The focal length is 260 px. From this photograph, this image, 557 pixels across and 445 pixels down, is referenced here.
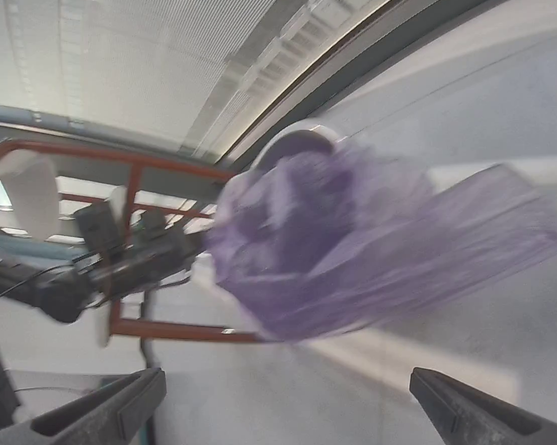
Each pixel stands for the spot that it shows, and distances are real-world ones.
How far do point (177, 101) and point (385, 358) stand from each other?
85.7cm

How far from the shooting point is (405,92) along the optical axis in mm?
422

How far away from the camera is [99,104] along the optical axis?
724mm

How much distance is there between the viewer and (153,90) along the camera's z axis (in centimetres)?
70.1

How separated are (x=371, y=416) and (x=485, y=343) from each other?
237 mm

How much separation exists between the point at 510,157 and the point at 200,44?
663 millimetres

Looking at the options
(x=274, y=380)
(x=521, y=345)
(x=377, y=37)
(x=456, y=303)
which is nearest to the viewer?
(x=521, y=345)

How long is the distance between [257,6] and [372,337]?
679mm

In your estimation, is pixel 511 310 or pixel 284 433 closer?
pixel 511 310

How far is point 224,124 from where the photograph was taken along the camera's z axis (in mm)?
868

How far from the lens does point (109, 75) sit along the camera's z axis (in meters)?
0.615

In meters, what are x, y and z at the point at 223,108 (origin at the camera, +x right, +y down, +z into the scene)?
(-0.174, -0.361, 0.796)

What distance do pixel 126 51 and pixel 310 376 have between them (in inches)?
35.25

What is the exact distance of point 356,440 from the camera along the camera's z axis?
36.8 centimetres

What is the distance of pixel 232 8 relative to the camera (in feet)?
1.533

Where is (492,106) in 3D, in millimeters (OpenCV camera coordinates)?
(300, -173, 291)

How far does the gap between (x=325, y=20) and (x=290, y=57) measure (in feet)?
0.440

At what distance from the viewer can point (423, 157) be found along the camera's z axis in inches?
14.97

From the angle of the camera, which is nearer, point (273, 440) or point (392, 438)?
point (392, 438)

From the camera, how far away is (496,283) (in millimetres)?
261

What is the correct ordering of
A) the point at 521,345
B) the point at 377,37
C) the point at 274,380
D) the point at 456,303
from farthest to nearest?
the point at 274,380
the point at 377,37
the point at 456,303
the point at 521,345

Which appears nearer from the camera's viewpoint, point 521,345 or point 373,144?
point 521,345

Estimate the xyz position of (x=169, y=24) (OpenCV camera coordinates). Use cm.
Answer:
(-24.6, -45.0, 49.3)
